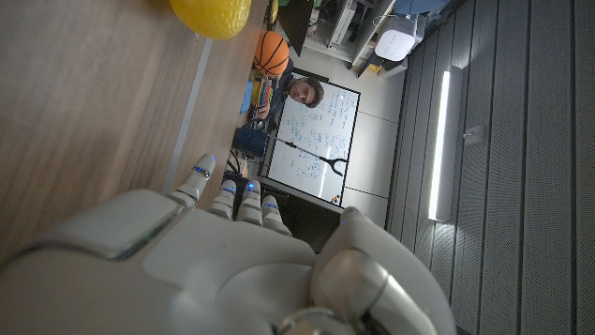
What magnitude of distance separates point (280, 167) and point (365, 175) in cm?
104.1

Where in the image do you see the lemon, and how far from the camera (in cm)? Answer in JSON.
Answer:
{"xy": [212, 14], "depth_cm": 14.8}

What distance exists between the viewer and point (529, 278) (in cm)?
112.5

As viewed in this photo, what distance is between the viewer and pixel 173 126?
20.6 centimetres

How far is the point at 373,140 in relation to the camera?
2.49 meters

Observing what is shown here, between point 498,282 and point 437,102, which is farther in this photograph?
point 437,102

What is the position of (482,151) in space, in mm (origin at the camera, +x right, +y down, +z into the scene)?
(1340, -105, 1547)

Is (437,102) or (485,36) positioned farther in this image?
(437,102)

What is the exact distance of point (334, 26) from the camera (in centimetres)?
218.9

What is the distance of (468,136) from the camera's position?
1.64 m

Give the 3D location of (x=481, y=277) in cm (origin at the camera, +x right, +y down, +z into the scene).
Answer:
(118.4, 65.6, 135.4)

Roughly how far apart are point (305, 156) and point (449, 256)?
1.39 metres

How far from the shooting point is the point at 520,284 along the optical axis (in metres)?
1.15

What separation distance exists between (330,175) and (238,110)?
1704 mm

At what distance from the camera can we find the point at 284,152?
2055 millimetres

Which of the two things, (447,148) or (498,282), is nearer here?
(498,282)

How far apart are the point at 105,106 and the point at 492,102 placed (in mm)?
2136

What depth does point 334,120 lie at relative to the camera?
219.0cm
